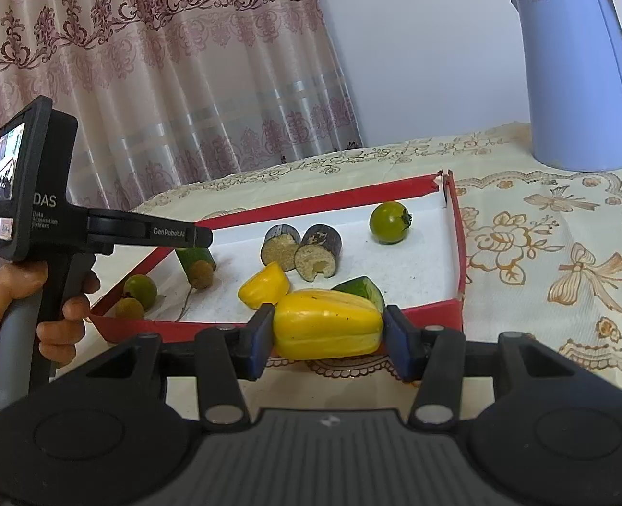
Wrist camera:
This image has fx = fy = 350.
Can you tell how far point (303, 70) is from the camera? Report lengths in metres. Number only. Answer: 1.235
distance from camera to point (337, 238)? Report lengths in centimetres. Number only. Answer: 29.5
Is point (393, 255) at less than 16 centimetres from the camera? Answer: no
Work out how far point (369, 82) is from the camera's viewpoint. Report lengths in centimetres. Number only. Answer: 123.6
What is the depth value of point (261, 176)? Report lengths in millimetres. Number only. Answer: 686
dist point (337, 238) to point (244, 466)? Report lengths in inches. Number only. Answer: 10.0
